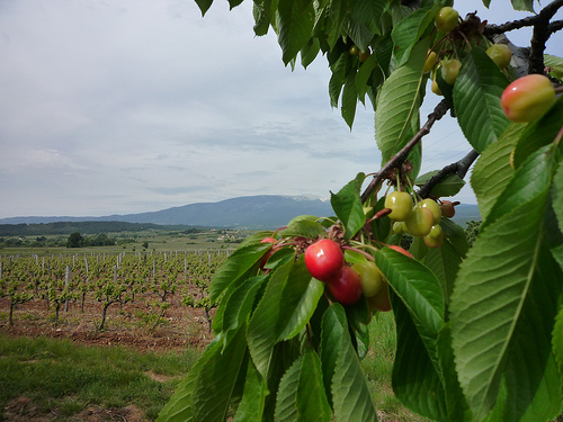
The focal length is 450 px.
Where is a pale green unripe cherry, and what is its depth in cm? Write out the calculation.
Location: (527, 98)
Endpoints: (503, 110), (551, 84)
Size in the image = sqrt((551 - 503)^2 + (110 - 84)^2) = 55 px
True size: about 1.9 cm
Distance from the camera = focal length * true size / size in the image = 450 * 1.9 / 55 = 15.5 cm
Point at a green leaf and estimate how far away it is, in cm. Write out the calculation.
Location: (400, 102)
Endpoints: (382, 161), (421, 41)
Size in the image = sqrt((421 - 382)^2 + (161 - 41)^2) = 126 px
True size: about 7.7 cm
Distance from the camera = focal length * true size / size in the image = 450 * 7.7 / 126 = 27.5 cm
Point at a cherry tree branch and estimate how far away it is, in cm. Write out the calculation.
Location: (405, 149)
Endpoints: (362, 200), (447, 104)
Size in the image = sqrt((447 - 362)^2 + (200 - 104)^2) = 128 px
True size: about 7.8 cm
Distance from the camera = focal length * true size / size in the image = 450 * 7.8 / 128 = 27.4 cm
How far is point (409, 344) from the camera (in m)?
0.201
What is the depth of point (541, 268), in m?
0.148
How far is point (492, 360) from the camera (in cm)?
14.6
